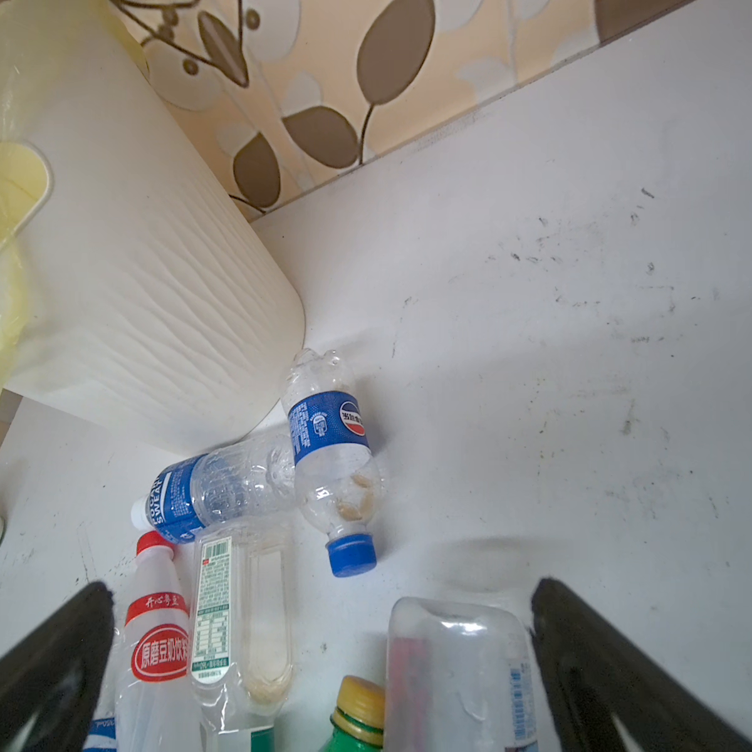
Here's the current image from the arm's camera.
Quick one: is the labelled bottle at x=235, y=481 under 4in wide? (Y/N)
Y
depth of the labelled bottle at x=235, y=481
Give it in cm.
31.3cm
